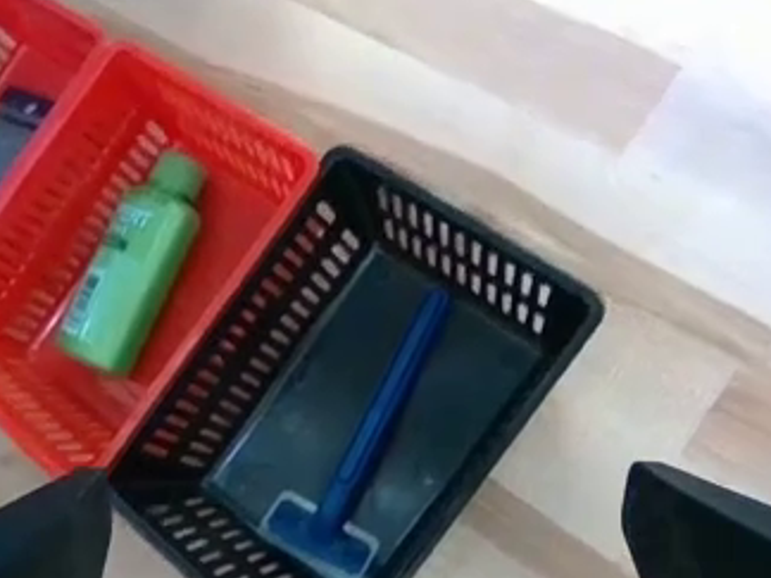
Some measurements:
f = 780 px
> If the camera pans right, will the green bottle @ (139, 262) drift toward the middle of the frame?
No
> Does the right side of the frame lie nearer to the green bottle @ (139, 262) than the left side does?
No
